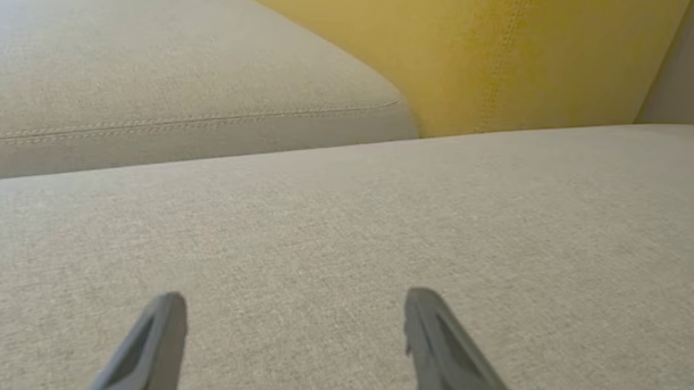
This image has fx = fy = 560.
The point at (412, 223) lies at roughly thirty centimetres from the camera.
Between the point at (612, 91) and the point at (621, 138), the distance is twenty-six centimetres.
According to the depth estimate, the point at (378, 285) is twenty-four centimetres from the camera.
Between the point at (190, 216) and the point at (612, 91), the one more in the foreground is the point at (190, 216).
